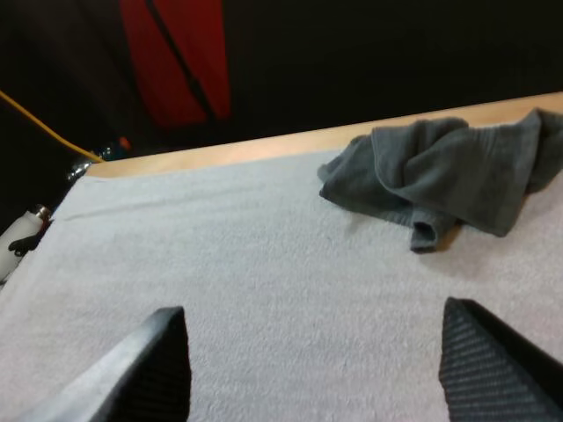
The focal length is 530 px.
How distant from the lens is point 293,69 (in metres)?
1.30

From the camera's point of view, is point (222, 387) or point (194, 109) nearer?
point (222, 387)

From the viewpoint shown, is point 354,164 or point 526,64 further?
point 526,64

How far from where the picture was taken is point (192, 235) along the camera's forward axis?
0.80 m

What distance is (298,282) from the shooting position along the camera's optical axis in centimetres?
65.7

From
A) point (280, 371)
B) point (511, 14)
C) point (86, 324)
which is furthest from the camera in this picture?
point (511, 14)

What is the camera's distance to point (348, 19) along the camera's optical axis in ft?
3.81

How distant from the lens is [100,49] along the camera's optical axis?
1.43 meters

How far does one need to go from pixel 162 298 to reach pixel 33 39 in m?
0.91

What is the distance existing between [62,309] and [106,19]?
0.91 meters

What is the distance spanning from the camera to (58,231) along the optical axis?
94.2 cm

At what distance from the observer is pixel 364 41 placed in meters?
1.19

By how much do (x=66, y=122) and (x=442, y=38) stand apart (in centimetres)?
96.7

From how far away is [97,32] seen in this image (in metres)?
1.45

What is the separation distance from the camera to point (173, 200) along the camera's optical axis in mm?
884

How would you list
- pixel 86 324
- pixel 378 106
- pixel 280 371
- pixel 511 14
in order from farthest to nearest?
pixel 378 106, pixel 511 14, pixel 86 324, pixel 280 371

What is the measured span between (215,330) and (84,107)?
1.04 metres

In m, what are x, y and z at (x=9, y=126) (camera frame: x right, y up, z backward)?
(-0.634, 0.212, -1.230)

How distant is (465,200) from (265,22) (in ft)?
2.65

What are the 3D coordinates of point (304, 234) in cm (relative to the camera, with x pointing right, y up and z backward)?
(2.3, -2.0, -71.4)

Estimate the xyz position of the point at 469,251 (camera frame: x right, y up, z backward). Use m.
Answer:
(0.202, -0.036, -0.599)

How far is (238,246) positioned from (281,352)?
199 mm

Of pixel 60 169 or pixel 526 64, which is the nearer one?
pixel 526 64
